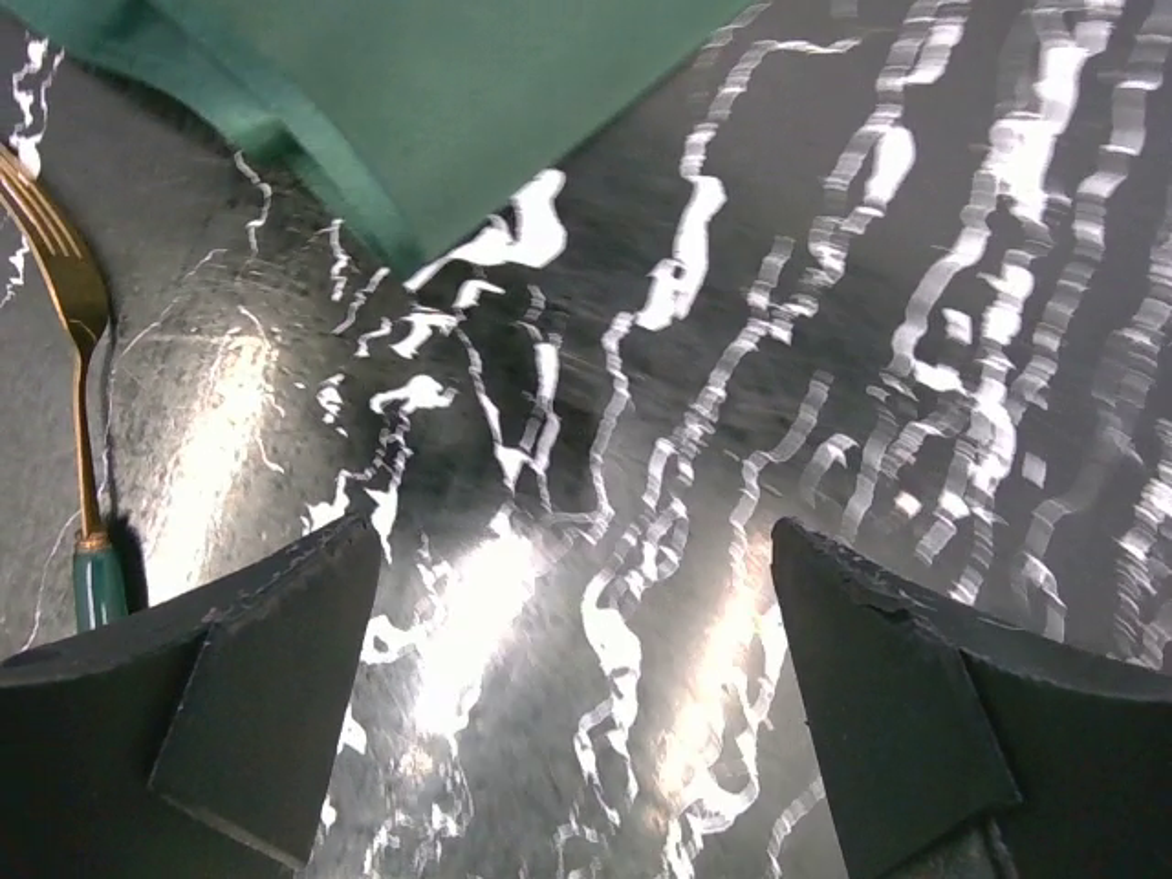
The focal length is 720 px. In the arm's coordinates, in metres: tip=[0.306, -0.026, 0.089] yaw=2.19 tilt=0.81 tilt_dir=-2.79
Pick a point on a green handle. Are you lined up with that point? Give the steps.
Green handle: at (99, 586)
Spot straight below the gripper: (514, 483)
Offset right in the picture ≈ -0.112 m
Offset up in the picture ≈ -0.023 m
Picture right, in the arm's axes = (cos(yaw), sin(yaw)) = (cos(2.19), sin(2.19)) = (-0.580, 0.814)
Picture up, in the arm's axes = (-sin(yaw), cos(yaw)) = (-0.814, -0.580)
Move = offset right * picture right + offset up * picture up = -0.112 * (-0.580, 0.814) + (-0.023) * (-0.814, -0.580) = (0.084, -0.078) m
Goal = tip + move = (0.306, -0.026) + (0.084, -0.078) = (0.390, -0.104) m
Distance to move = sqrt(0.084^2 + (-0.078)^2) = 0.115 m
Lined up (within 0.02 m)? 0.115 >= 0.02, so no
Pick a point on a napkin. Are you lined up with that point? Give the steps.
Napkin: at (412, 110)
Spot straight below the gripper: (514, 483)
Offset right in the picture ≈ -0.031 m
Offset up in the picture ≈ 0.109 m
Picture right, in the arm's axes = (cos(yaw), sin(yaw)) = (cos(2.19), sin(2.19)) = (-0.580, 0.814)
Picture up, in the arm's axes = (-sin(yaw), cos(yaw)) = (-0.814, -0.580)
Move = offset right * picture right + offset up * picture up = -0.031 * (-0.580, 0.814) + 0.109 * (-0.814, -0.580) = (-0.071, -0.088) m
Goal = tip + move = (0.306, -0.026) + (-0.071, -0.088) = (0.235, -0.114) m
Distance to move = sqrt((-0.071)^2 + (-0.088)^2) = 0.113 m
Lined up (within 0.02 m)? 0.113 >= 0.02, so no
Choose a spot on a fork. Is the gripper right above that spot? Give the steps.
Fork: at (63, 255)
Spot straight below the gripper: (514, 483)
Offset right in the picture ≈ -0.117 m
Offset up in the picture ≈ 0.062 m
Picture right, in the arm's axes = (cos(yaw), sin(yaw)) = (cos(2.19), sin(2.19)) = (-0.580, 0.814)
Picture up, in the arm's axes = (-sin(yaw), cos(yaw)) = (-0.814, -0.580)
Move = offset right * picture right + offset up * picture up = -0.117 * (-0.580, 0.814) + 0.062 * (-0.814, -0.580) = (0.017, -0.131) m
Goal = tip + move = (0.306, -0.026) + (0.017, -0.131) = (0.323, -0.157) m
Distance to move = sqrt(0.017^2 + (-0.131)^2) = 0.132 m
Lined up (within 0.02 m)? 0.132 >= 0.02, so no
